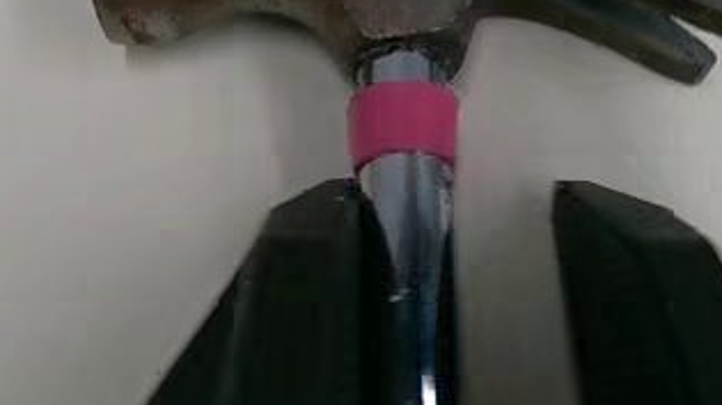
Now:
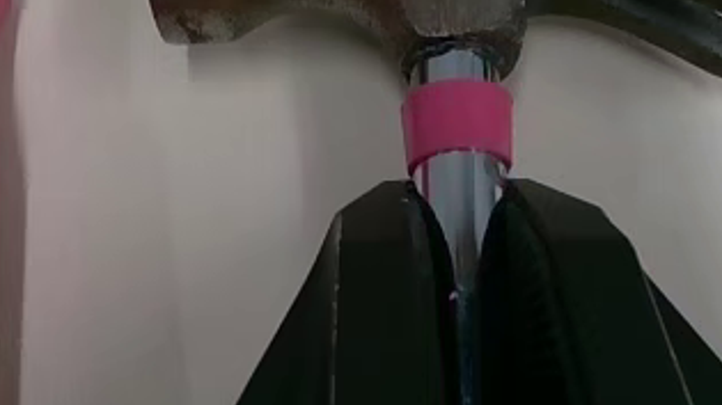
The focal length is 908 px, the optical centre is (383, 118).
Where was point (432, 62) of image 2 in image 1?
moved
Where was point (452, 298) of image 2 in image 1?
on the gripper
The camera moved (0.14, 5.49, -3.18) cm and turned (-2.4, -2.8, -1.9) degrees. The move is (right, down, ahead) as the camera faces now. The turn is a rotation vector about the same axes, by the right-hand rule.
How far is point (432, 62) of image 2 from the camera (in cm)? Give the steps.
In image 1: it moved, so can't triangulate
Depth ≈ 10.2 cm
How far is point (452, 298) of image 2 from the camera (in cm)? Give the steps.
In image 1: it moves with the camera, so can't triangulate
Depth ≈ 8.9 cm
